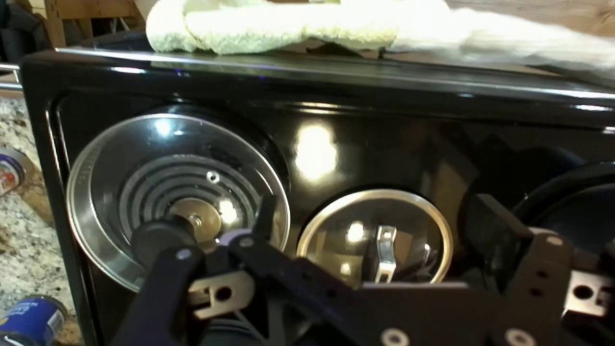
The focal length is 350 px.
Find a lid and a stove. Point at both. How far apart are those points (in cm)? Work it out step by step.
Lid: pixel (376, 238), depth ≈ 37.2 cm
Stove: pixel (376, 138), depth ≈ 35.0 cm
Offset in the image plane ≈ 10.4 cm
Depth offset = 37.2 - 35.0 = 2.2 cm
Distance = √(offset in the image plane² + depth offset²) = √(10.4² + 2.2²) = 10.6 cm
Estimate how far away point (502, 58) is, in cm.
41.7
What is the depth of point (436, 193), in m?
0.382
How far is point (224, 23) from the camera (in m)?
0.363
